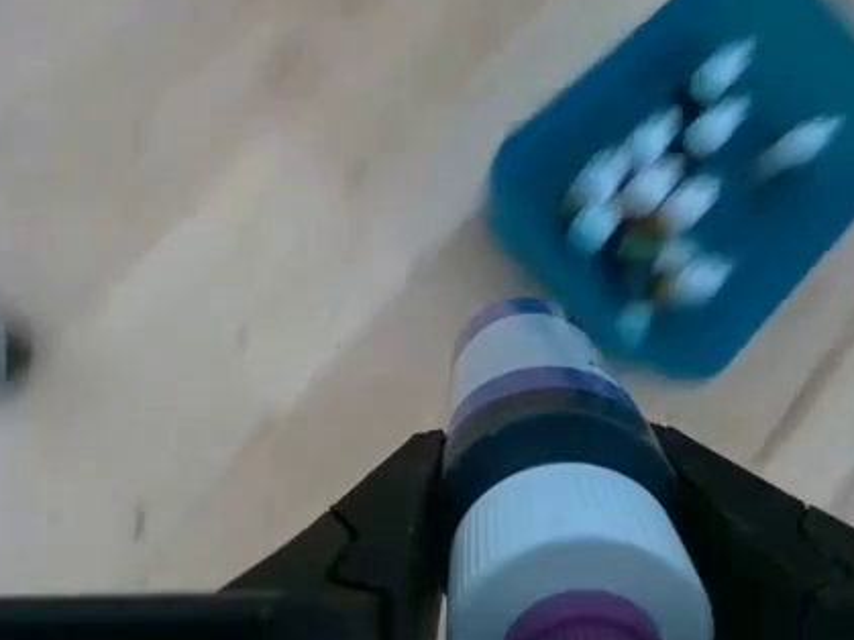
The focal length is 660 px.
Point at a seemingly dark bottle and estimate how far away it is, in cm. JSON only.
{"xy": [557, 492], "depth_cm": 7.5}
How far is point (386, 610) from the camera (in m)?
0.061
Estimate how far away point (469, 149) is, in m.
0.332
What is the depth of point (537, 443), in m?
0.085
